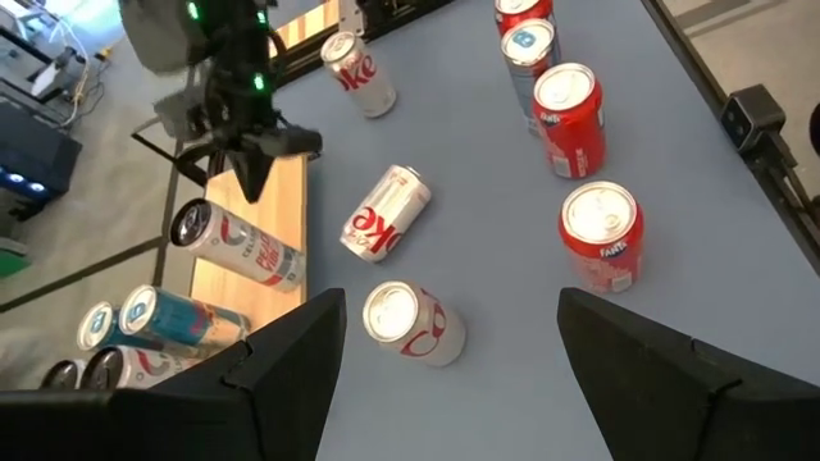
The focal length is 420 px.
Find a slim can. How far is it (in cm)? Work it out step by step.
Location: (212, 232)
Opposite edges: (228, 269), (250, 224)
Size in pixels = √((250 - 228)² + (269 - 224)²) = 50 px
Physical size ≈ 5.4 cm
Depth = focal length · physical size / size in pixels = 420 · 5.4 / 50 = 45.4 cm
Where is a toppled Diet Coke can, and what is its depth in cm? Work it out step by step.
Location: (374, 229)
Opposite edges: (356, 253), (416, 173)
Size in pixels = √((416 - 356)² + (253 - 173)²) = 100 px
Physical size ≈ 11.9 cm
Depth = focal length · physical size / size in pixels = 420 · 11.9 / 100 = 50.0 cm
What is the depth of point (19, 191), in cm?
272.5
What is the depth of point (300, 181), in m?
0.603
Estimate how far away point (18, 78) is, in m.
3.082
